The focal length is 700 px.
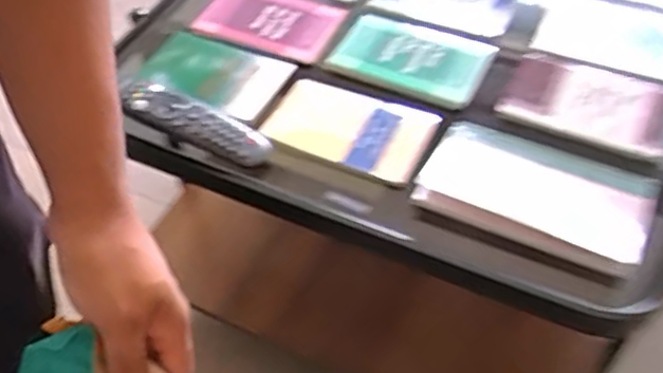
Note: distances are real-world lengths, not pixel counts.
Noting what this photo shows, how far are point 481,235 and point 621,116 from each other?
0.185m

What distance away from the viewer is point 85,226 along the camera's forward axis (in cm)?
38.1

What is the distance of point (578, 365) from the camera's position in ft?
3.016

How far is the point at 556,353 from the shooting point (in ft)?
3.070

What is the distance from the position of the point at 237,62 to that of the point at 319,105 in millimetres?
100

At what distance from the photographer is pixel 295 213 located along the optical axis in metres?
0.626

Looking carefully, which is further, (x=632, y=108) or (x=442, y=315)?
(x=442, y=315)

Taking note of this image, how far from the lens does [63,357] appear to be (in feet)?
1.389

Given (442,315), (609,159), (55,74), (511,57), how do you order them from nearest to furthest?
1. (55,74)
2. (609,159)
3. (511,57)
4. (442,315)

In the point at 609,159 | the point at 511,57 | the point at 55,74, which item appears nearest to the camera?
the point at 55,74

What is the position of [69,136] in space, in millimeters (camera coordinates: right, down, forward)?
(-142, -27, 374)

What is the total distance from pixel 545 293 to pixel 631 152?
6.42 inches

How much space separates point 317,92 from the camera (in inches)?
27.37

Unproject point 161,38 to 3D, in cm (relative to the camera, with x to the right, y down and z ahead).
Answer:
(-19.3, -16.7, 78.6)

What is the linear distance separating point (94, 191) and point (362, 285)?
728mm

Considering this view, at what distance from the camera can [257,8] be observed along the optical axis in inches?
31.32

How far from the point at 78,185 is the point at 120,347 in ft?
0.314

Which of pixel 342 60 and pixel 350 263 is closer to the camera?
pixel 342 60

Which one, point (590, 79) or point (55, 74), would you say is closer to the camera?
point (55, 74)

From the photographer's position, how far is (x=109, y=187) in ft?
1.257

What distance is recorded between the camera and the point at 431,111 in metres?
0.664

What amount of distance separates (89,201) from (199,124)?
0.889 ft

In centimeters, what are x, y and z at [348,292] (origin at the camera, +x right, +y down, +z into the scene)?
(2.6, 16.2, 107.4)
